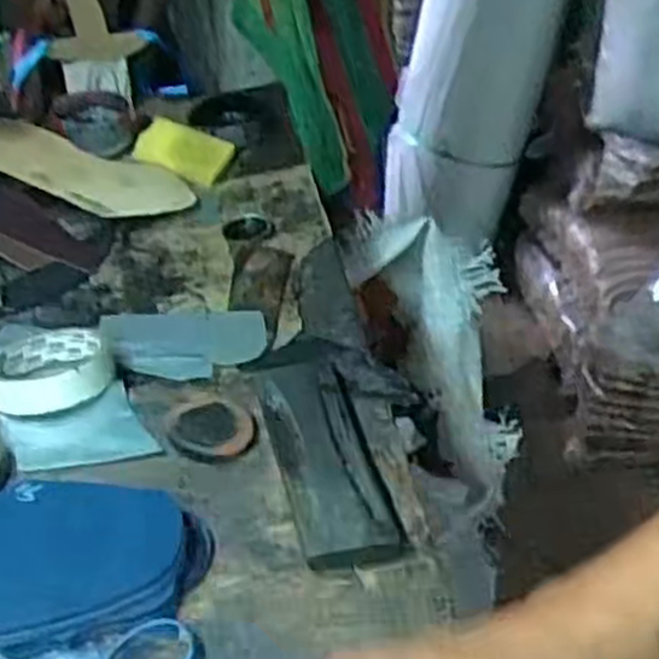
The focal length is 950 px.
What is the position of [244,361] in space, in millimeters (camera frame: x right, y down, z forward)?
(-60, 23, 667)

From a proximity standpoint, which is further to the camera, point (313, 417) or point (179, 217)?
point (179, 217)

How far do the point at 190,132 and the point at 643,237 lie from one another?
3.687 ft

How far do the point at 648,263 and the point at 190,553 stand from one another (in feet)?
4.535

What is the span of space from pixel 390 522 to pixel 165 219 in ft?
1.253

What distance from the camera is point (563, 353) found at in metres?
1.804

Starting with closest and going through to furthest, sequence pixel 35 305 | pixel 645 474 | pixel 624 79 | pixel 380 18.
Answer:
pixel 35 305 < pixel 380 18 < pixel 645 474 < pixel 624 79

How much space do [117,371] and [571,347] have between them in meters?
1.301

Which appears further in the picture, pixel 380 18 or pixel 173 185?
pixel 380 18

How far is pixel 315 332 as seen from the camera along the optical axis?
2.244ft

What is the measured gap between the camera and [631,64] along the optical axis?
5.754 ft

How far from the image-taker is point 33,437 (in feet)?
1.949

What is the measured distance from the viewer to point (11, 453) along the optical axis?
1.898ft

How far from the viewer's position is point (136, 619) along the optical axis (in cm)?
48.7

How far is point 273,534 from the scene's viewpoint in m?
0.536

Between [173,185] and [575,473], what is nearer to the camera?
[173,185]

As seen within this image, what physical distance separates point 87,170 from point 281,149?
18.2cm

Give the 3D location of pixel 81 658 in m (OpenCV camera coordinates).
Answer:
(-0.124, 0.165, 0.475)

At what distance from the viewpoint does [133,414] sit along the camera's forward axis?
2.018 ft

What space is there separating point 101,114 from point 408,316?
41.0 cm

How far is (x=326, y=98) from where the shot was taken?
946 millimetres

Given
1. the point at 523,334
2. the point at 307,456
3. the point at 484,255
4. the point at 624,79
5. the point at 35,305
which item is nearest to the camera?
the point at 307,456

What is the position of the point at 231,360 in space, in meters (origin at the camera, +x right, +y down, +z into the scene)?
(-0.070, 0.022, 0.673)
